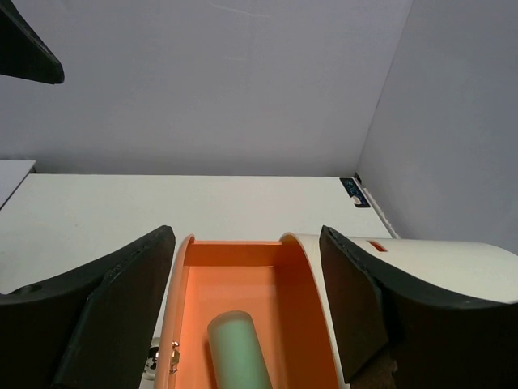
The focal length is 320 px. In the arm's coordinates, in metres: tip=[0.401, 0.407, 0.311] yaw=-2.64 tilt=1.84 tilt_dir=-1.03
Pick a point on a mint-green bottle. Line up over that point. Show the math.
Mint-green bottle: pixel (238, 353)
Going straight down, the gripper lands at: (228, 350)
Gap right in the image ≈ 0.007 m
Gap up in the image ≈ -0.002 m
Image right, in the arm's axes = (cos(yaw), sin(yaw)) = (cos(-2.64), sin(-2.64)) = (-0.877, -0.481)
Image up, in the arm's axes = (-sin(yaw), cos(yaw)) = (0.481, -0.877)
Move = gap right · image right + gap up · image up = 0.007 · (-0.877, -0.481) + (-0.002) · (0.481, -0.877) = (-0.007, -0.002) m
New position = tip + move = (0.401, 0.407) + (-0.007, -0.002) = (0.394, 0.405) m
Length of the move = √((-0.007)² + (-0.002)²) = 0.007 m
Lined up before the move (within 0.02 m)? 0.007 < 0.02, so yes
